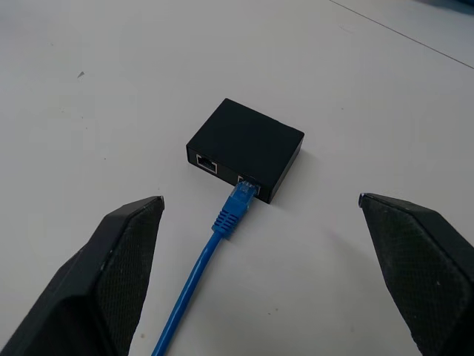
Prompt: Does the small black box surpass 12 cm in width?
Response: No

